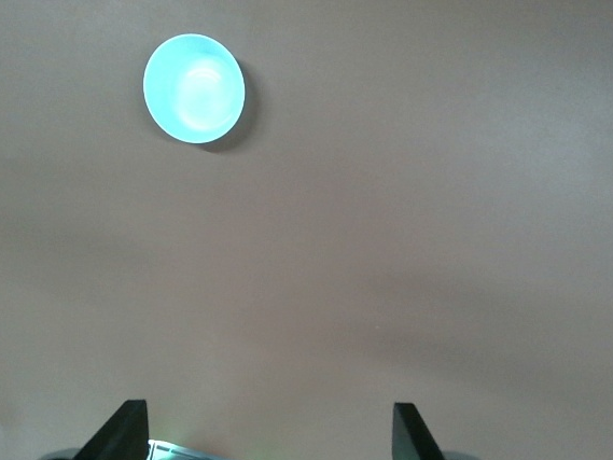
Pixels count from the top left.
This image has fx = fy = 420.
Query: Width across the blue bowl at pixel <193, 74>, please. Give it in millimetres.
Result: 118 mm
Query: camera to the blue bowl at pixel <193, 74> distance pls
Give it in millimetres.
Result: 518 mm
